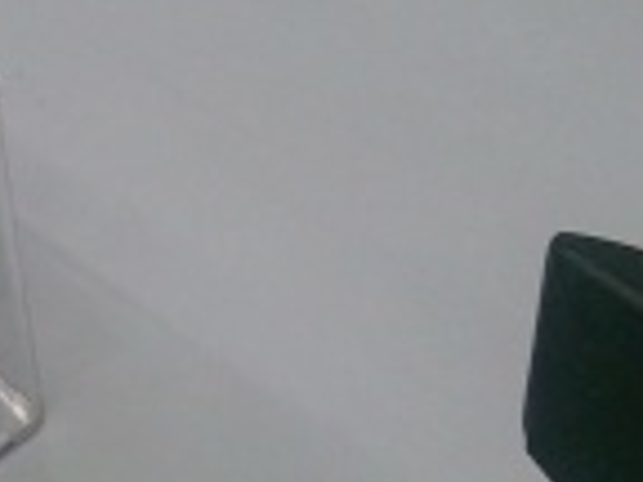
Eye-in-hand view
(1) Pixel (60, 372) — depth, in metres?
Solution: It's roughly 0.243m from the lens.
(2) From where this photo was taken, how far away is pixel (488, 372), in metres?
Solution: Somewhere near 0.261m.
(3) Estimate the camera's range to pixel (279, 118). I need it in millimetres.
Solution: Depth: 331mm.
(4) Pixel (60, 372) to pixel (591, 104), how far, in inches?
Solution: Straight line: 8.0in.
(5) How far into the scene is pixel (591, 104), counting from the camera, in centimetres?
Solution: Somewhere near 35.2cm.
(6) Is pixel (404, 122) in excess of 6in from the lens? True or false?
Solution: True.
